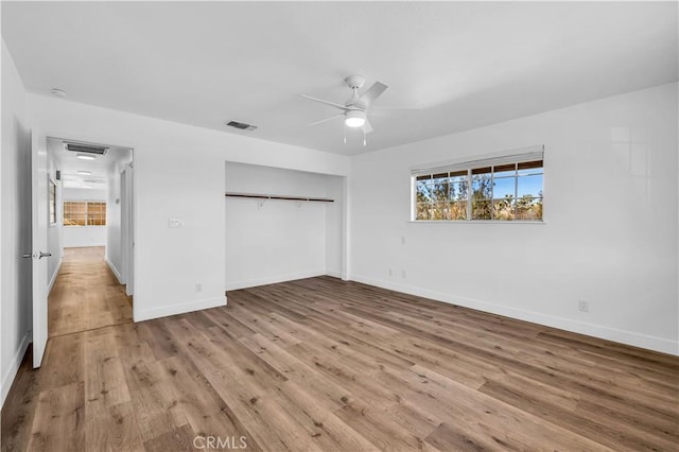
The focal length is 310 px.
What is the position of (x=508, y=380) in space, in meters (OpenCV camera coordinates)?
(1.35, 1.23, 2.46)

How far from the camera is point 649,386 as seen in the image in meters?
2.36

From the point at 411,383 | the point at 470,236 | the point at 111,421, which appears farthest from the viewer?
the point at 470,236

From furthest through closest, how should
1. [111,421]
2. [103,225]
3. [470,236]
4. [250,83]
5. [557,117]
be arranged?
[103,225] > [470,236] > [557,117] > [250,83] > [111,421]

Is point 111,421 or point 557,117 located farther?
point 557,117

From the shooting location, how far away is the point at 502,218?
165 inches

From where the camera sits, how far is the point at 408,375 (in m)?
2.54

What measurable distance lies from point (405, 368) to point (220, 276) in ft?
9.96

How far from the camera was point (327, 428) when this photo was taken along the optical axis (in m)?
1.89

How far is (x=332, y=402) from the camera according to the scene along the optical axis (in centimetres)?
215

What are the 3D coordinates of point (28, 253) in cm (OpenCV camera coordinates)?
(-305, 27, 302)

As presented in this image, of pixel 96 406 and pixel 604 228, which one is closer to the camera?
pixel 96 406

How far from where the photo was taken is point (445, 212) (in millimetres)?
4848

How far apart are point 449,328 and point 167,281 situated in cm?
361

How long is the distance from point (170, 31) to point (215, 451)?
264 centimetres

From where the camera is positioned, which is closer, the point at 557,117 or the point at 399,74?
the point at 399,74

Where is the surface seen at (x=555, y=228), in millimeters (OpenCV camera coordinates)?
(2552, 31, 3643)

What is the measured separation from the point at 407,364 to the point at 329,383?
2.47ft

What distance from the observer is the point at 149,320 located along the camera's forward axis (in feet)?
12.6

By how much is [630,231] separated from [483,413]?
258 centimetres

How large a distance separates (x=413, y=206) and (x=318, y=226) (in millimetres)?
2436

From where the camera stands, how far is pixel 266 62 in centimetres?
250

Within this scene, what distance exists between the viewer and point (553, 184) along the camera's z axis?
3.64m
